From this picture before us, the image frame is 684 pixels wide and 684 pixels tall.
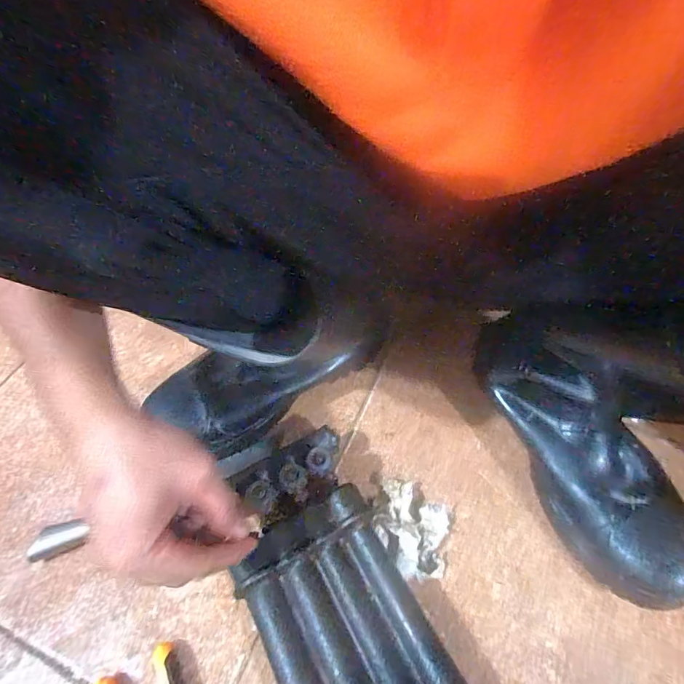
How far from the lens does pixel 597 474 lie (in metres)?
0.379

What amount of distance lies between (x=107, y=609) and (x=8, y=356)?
13.37 inches

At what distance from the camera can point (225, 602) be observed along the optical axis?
377 mm

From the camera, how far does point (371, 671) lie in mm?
311

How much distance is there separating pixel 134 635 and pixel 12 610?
0.113 m

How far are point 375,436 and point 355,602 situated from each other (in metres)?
0.163

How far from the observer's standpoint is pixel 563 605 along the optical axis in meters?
0.372

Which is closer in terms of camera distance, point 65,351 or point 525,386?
point 65,351

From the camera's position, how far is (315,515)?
1.205 ft

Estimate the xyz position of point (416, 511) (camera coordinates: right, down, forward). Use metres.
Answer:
(0.071, 0.162, 0.415)

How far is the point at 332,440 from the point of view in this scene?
0.408 metres

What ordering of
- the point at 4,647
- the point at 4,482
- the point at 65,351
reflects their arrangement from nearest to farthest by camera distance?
the point at 65,351 < the point at 4,647 < the point at 4,482

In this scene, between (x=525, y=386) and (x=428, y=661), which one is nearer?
(x=428, y=661)

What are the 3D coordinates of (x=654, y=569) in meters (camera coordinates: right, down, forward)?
(0.246, 0.179, 0.342)

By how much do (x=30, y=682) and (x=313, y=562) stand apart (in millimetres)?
244

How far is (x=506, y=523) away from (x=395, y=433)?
13.4 cm

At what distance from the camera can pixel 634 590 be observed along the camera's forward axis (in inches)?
13.46

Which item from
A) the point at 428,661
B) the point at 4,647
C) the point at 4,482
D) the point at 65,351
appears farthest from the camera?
the point at 4,482

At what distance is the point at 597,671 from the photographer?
13.61 inches

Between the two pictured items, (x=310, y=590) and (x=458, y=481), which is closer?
(x=310, y=590)

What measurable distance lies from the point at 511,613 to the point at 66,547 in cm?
39.7

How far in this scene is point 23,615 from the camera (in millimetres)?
373

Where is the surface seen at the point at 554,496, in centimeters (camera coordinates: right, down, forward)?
(19.1, 13.8, 38.9)
